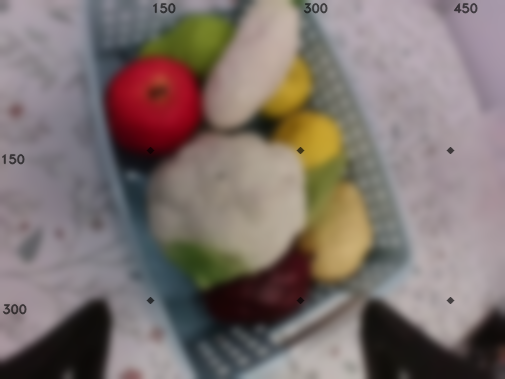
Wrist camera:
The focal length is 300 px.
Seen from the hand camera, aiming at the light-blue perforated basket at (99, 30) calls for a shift up.
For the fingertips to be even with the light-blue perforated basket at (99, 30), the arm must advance 18 centimetres.
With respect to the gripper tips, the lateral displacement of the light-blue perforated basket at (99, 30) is 11 centimetres left.
